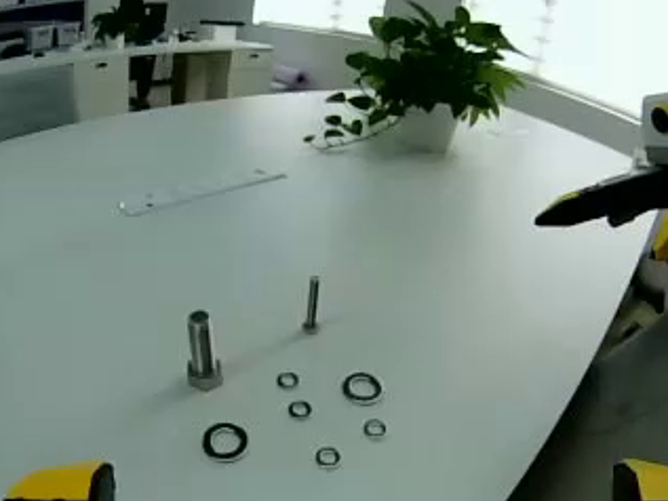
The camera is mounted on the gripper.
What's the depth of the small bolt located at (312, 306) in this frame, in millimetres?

In camera coordinates, the small bolt located at (312, 306) has a depth of 418 millimetres.

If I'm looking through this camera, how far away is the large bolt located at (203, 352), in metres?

The large bolt located at (203, 352) sits 0.336 metres from the camera.

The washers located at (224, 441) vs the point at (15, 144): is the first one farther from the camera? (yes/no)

No

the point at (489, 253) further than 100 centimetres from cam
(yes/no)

No

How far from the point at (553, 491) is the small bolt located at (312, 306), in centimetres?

The vector from the small bolt located at (312, 306) to the point at (553, 491) has a length of 27.2 centimetres.

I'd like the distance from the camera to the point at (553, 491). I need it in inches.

The z-distance from the camera to the point at (553, 491) is 11.3 inches.

